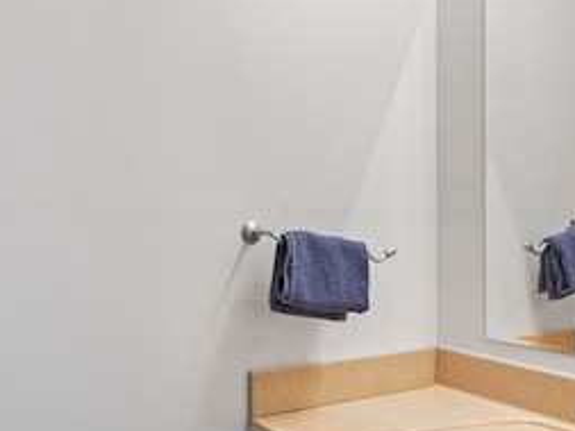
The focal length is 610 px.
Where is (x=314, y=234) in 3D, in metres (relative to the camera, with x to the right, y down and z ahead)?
(0.06, 0.05, 1.45)

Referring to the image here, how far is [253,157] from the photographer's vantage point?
1457 millimetres

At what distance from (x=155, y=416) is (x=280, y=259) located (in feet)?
1.47

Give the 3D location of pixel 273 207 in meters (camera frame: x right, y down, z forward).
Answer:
(-0.04, -0.02, 1.49)

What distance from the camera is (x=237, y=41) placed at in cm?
143

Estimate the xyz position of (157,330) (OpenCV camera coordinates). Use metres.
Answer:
(-0.29, 0.26, 1.33)

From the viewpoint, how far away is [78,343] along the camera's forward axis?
1230mm

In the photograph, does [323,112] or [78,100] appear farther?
[323,112]

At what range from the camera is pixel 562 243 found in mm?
1514

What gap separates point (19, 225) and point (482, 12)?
4.18ft

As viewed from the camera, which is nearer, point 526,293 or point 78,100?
point 78,100

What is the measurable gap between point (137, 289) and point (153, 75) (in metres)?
0.47

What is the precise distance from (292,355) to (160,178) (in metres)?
0.55

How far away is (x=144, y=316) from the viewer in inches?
51.6

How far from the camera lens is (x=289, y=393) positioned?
1.49 m

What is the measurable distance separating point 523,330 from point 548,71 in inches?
25.3

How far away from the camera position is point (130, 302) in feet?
4.24

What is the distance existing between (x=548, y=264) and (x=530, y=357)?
23 cm

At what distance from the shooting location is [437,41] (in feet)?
5.81

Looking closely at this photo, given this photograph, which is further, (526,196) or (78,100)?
(526,196)

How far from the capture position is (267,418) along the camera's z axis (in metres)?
1.45
